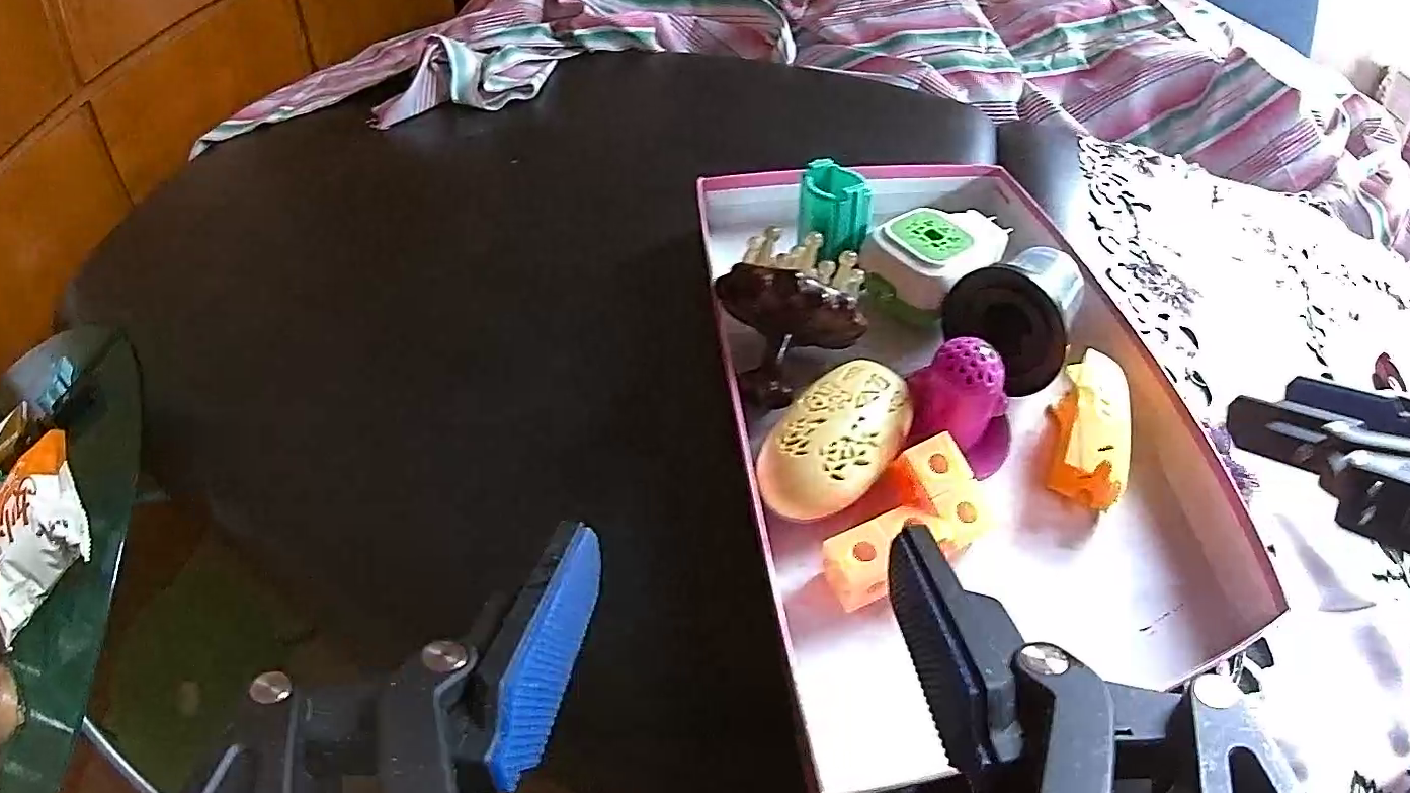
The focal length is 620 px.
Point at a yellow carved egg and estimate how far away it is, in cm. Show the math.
Location: (844, 427)
Edges: (789, 406), (878, 477)
Span in the image = sqrt((878 - 789)**2 + (477 - 406)**2) = 114 px
Actual span ~ 4.1 cm
Distance from the camera = focal length * actual span / span in the image = 620 * 4.1 / 114 = 22.3 cm
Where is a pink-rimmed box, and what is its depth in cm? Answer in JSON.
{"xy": [1153, 587], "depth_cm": 19.4}
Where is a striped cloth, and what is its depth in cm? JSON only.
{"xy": [1102, 48], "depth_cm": 60.9}
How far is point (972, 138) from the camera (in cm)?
45.3
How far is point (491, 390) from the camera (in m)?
0.271
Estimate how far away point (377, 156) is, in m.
0.442
